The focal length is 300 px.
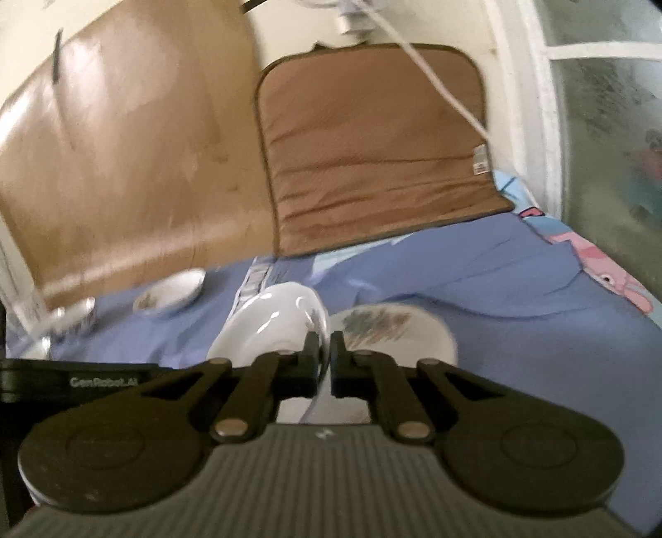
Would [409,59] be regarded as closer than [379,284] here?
No

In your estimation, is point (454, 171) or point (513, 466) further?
point (454, 171)

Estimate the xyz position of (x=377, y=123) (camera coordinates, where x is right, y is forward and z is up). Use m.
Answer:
(0.088, 0.444, 0.222)

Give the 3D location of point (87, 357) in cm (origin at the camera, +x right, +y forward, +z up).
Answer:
(-32.6, 32.4, -12.9)

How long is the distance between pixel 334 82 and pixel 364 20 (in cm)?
11.8

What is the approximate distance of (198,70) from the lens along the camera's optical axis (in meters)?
0.406

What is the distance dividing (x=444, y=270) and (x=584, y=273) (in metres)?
0.151

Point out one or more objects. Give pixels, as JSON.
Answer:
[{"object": "white cable", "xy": [432, 76]}]

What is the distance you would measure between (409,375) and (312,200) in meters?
0.438

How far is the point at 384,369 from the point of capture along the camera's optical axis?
0.281ft

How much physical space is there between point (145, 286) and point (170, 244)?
0.313 feet

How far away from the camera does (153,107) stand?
43.1 cm

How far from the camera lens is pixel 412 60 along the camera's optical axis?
395 mm

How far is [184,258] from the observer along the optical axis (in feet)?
1.778

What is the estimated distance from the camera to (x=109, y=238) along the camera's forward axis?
0.541 m

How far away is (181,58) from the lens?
392 millimetres

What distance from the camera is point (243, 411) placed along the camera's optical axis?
0.202 feet

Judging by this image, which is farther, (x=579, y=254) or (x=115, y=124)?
(x=115, y=124)
